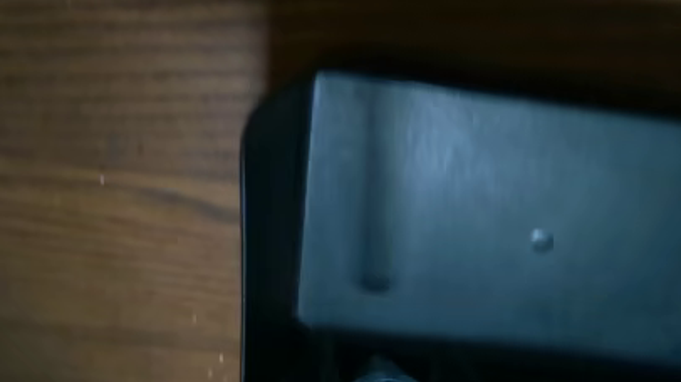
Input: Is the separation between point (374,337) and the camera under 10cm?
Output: No.
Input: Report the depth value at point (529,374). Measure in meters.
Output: 0.211m.
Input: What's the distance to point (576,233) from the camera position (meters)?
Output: 0.177m.
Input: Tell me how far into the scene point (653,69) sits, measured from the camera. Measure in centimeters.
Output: 14.7cm.
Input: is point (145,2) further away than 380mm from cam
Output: No.
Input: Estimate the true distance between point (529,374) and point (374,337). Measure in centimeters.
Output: 6.3cm.
